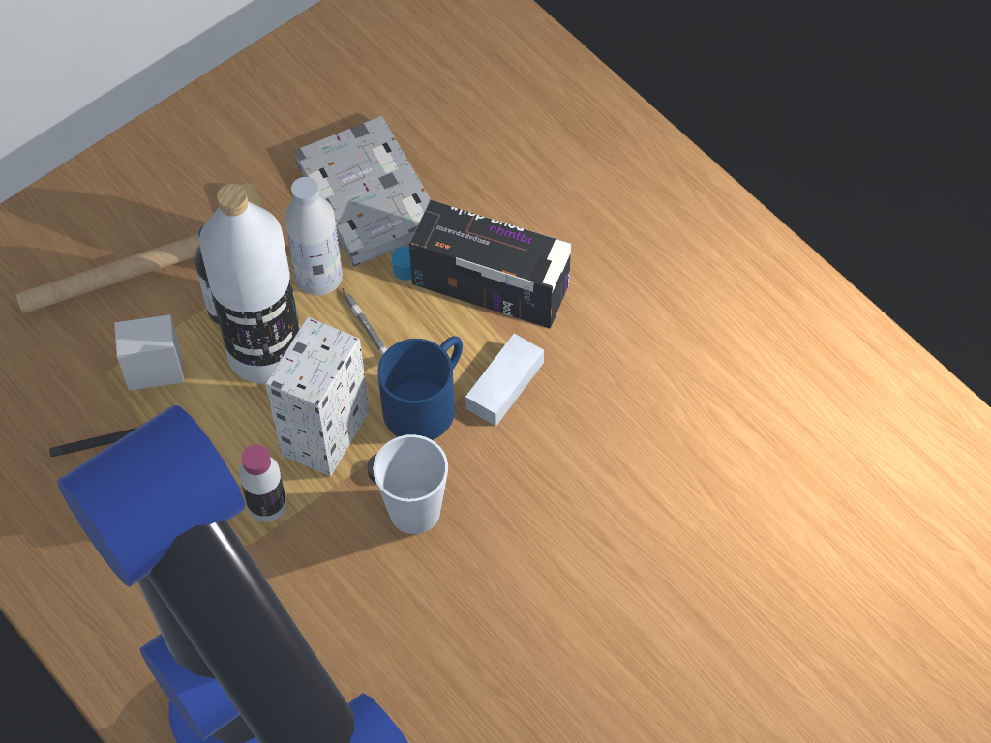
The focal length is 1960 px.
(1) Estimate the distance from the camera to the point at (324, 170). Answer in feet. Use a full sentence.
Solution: The camera is separated from the point at (324, 170) by 8 ft.
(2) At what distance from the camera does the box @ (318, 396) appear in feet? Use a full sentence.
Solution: Seen from the camera, the box @ (318, 396) lies at a depth of 7 ft.
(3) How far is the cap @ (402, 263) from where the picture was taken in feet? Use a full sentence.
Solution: The camera is separated from the cap @ (402, 263) by 8 ft.
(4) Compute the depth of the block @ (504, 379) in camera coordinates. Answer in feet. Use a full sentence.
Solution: The camera sees the block @ (504, 379) at a depth of 7 ft.
